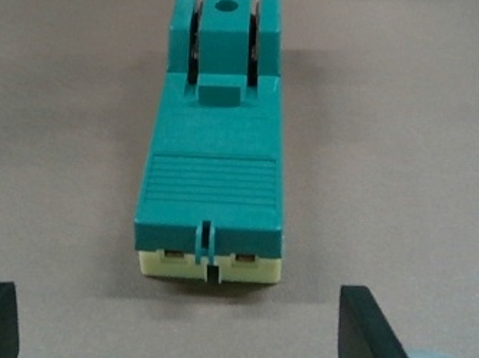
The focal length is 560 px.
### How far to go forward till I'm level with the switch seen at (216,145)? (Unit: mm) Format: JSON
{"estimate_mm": 20}

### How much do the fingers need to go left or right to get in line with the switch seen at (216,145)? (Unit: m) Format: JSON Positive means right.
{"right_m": 0.011}

